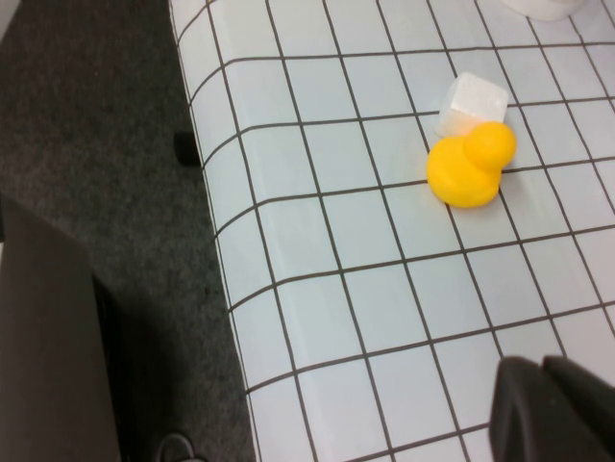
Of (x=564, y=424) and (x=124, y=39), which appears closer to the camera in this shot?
(x=564, y=424)

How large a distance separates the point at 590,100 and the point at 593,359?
200 millimetres

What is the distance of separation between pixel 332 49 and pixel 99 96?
0.79 m

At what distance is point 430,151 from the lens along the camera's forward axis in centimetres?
38.3

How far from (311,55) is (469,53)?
0.406ft

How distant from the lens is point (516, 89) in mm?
433

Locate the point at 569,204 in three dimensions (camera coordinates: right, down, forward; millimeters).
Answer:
(185, -23, 403)

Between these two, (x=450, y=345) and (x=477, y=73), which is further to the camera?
(x=477, y=73)

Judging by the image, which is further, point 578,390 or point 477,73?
point 477,73

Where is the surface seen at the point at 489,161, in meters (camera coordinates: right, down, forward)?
(0.113, -0.046, 0.349)

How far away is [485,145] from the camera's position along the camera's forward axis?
1.133 ft

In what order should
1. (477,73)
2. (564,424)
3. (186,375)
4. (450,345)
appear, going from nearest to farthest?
1. (564,424)
2. (450,345)
3. (477,73)
4. (186,375)

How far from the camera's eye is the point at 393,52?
42.3cm

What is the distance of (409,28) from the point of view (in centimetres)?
43.4

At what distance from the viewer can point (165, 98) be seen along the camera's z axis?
1.11 meters

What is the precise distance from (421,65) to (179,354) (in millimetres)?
667

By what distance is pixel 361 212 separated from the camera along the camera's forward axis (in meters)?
0.37

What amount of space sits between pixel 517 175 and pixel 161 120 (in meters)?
0.82

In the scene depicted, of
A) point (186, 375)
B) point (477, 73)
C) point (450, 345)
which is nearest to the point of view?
point (450, 345)

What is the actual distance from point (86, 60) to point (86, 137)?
16.6cm

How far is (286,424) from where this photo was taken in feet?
1.05

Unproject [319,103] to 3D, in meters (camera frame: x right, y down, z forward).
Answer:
(0.013, -0.091, 0.392)

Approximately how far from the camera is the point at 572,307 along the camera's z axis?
37.1cm
